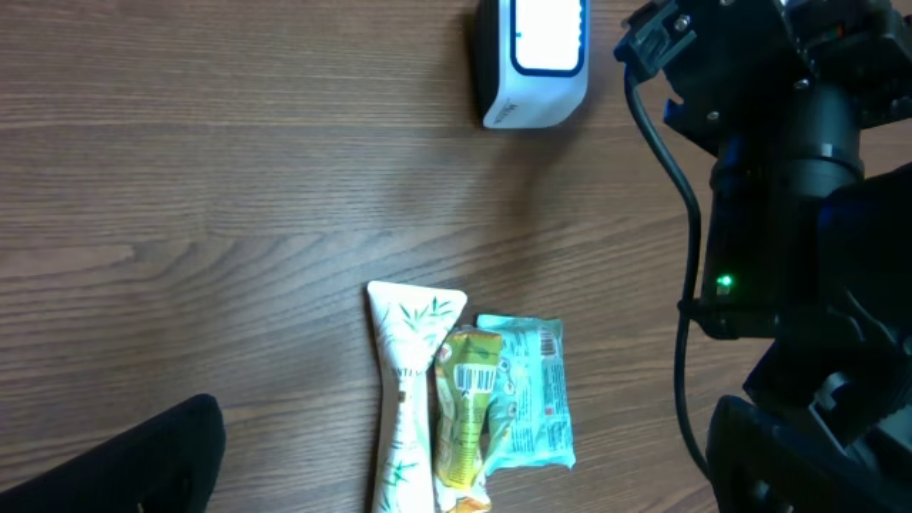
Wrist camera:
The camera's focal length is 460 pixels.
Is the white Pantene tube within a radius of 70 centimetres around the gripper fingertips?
Yes.

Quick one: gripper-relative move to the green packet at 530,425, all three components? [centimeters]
right 5.9 / down 21.2 / forward 20.4

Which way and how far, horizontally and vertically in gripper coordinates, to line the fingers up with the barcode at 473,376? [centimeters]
right 1.2 / down 15.8

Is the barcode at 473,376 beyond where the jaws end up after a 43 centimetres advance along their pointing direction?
No.

